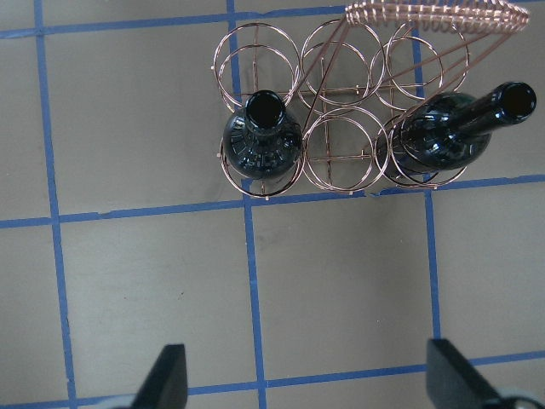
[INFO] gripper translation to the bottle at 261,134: 2.1cm left / 9.5cm up / 10.7cm forward.
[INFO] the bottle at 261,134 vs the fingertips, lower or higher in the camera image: Higher.
